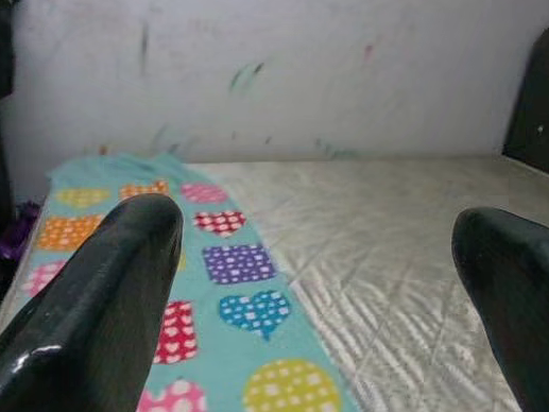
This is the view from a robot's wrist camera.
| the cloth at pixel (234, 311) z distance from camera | 0.685 m |
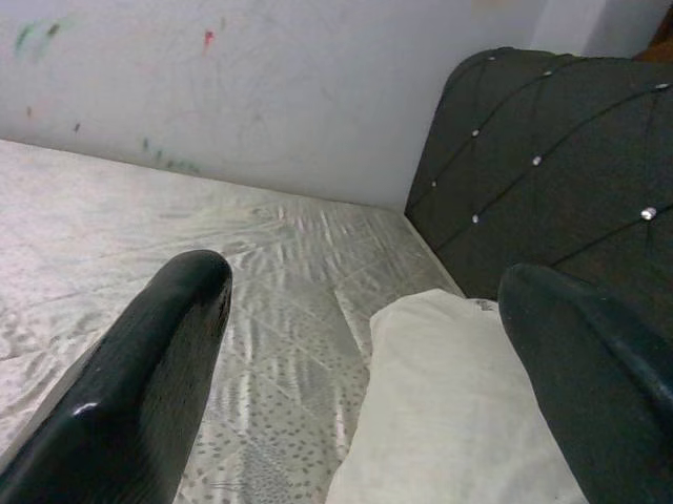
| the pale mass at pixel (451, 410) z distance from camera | 0.440 m |
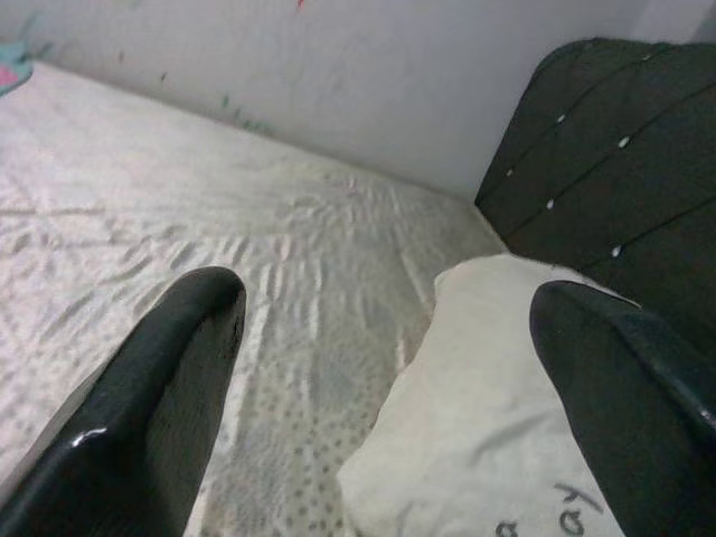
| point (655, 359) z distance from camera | 0.067 m |
